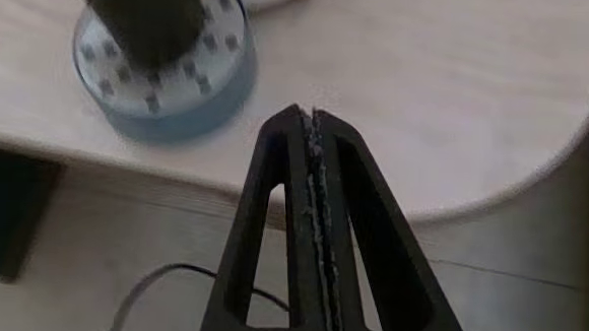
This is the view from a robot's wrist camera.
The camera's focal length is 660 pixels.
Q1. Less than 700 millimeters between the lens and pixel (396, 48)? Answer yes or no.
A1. yes

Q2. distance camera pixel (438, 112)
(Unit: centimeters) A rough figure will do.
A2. 43

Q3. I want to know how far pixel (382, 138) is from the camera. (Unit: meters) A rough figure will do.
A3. 0.43

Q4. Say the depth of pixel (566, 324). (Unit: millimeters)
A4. 1118

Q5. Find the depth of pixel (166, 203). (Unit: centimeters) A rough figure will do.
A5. 125

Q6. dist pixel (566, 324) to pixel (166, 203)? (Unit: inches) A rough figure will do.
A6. 29

